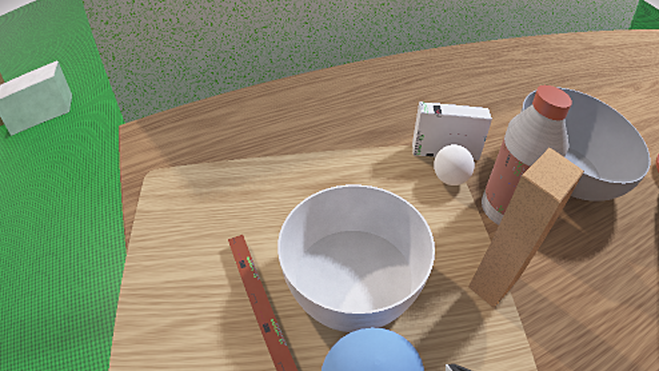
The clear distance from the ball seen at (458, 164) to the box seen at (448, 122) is 12mm.
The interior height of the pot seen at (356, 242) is 49mm.
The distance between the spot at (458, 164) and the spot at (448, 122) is 48mm.
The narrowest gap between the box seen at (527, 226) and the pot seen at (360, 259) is 39mm.
